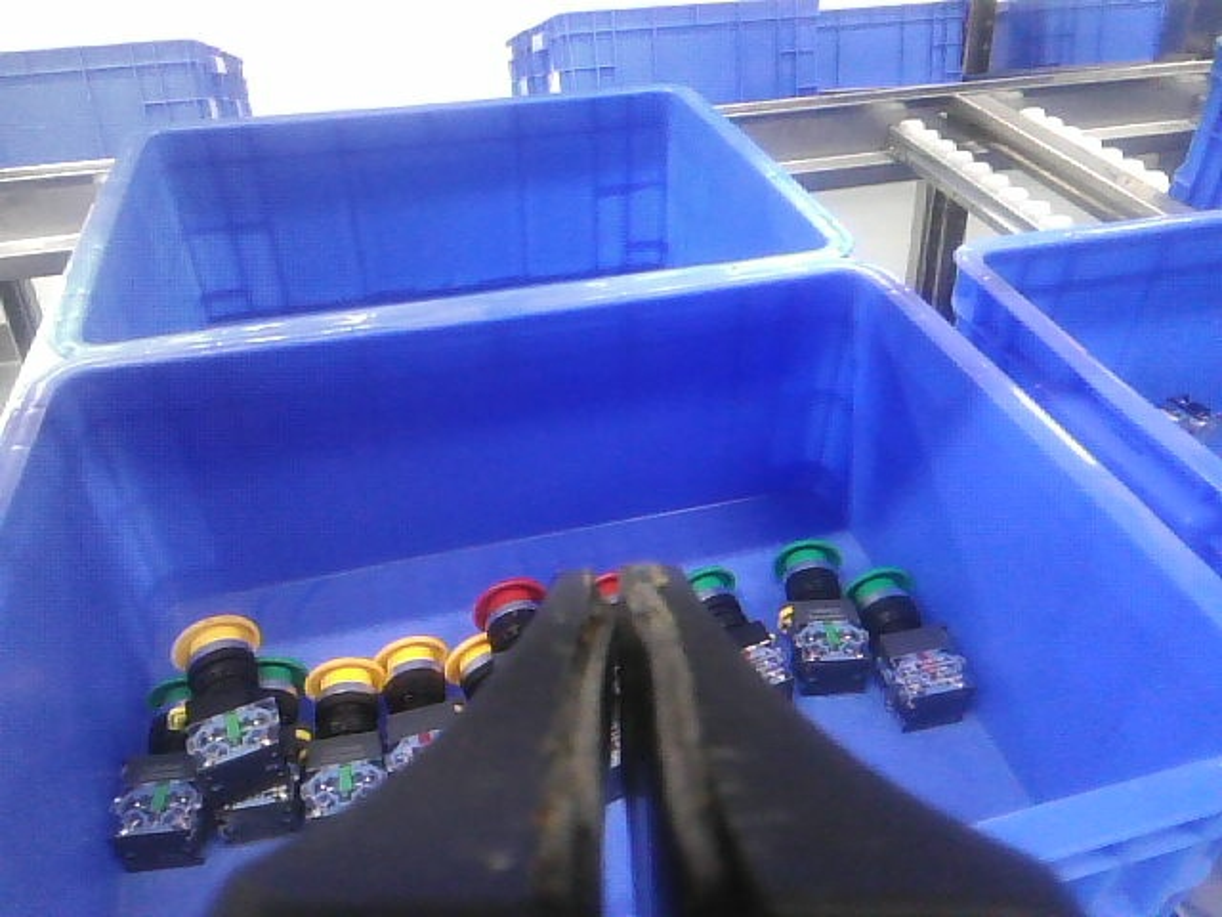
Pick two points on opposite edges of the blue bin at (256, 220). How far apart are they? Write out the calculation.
Physical size ≈ 42.8 cm
Edges: (76, 252), (767, 158)
Apparent size = sqrt((767 - 76)^2 + (252 - 158)^2) = 697 px
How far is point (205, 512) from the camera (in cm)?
49.1
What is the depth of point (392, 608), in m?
0.518
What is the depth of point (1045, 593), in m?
0.397
